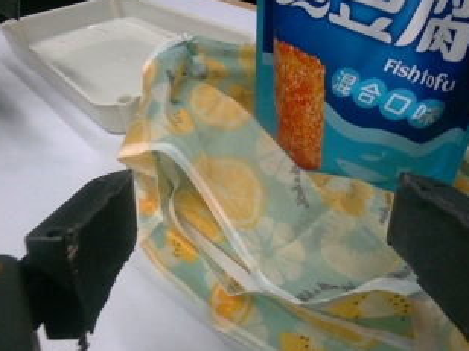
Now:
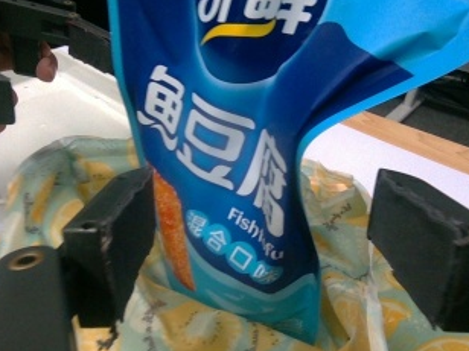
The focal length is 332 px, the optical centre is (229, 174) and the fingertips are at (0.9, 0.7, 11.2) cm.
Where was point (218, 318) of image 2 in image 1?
[352, 182]
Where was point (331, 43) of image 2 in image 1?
out of view
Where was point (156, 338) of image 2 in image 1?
[305, 186]
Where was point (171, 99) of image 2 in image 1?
out of view
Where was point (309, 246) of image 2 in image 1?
out of view
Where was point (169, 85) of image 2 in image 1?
out of view
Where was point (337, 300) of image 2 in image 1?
out of view
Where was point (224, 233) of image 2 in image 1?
[378, 85]
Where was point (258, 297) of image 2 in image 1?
[403, 150]
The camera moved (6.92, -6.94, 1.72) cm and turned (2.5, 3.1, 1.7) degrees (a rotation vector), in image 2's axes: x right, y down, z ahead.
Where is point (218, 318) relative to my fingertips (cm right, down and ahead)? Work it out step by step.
Match in image 1: (352, 182)
Lens distortion: small
With the camera's turn undone = (352, 182) rotated by (-2.5, -3.1, -1.7) degrees = (333, 193)
Parallax in y = 193 - 318 = -125 px
Pixels from centre = 193 - 174 = 19 px
Depth = (focal length · move down - pixels from centre · move ahead) / parallax = (332 · (-6.94) - 19 · 1.72) / (-125) = (-2304.08 - 32.68) / (-125) = -2336.76 / (-125) = 18.7 cm
Right of the camera = (x - centre x) · depth / focal length = (218 - 229) · 18.7 / 332 = -0.6 cm
Down from the camera = (y - centre y) · depth / focal length = (318 - 174) · 18.7 / 332 = 8.1 cm
Offset = (right, down, depth) - fingertips = (-0.6, 8.1, 18.7) - (0.9, 0.7, 11.2) = (-1.5, 7.4, 7.5) cm
Between the fingers? no
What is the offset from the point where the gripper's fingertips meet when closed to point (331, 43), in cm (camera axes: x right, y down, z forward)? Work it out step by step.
Match in image 1: out of view, so can't triangulate
Depth ≈ 10.8 cm
Right of the camera = (x - centre x) · depth / focal length = (331 - 229) · 10.8 / 332 = 3.3 cm
Down from the camera = (y - centre y) · depth / focal length = (43 - 174) · 10.8 / 332 = -4.3 cm
Offset = (right, down, depth) - fingertips = (3.3, -4.3, 10.8) - (0.9, 0.7, 11.2) = (2.4, -5.0, -0.4) cm
Between the fingers? no
